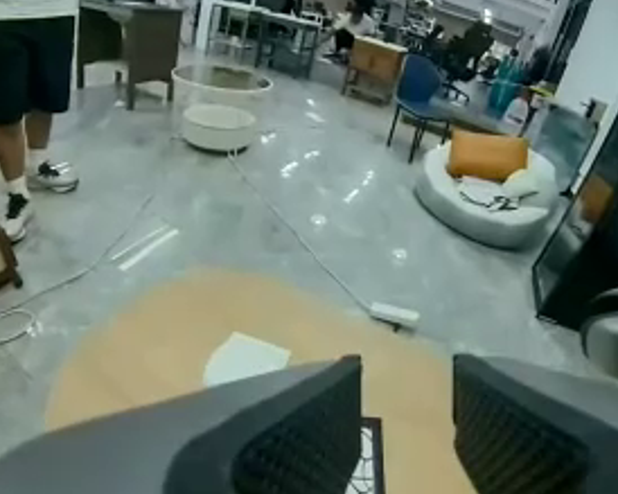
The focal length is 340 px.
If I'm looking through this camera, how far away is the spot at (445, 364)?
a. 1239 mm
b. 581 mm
b.
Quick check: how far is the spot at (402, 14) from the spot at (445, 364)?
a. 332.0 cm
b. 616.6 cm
b.
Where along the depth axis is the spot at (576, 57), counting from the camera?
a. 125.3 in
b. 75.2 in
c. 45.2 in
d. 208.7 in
a.
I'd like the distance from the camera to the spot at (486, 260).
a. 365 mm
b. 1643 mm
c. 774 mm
b.
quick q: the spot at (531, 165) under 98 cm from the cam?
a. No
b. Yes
a.
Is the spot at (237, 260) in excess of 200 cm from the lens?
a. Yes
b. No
b.
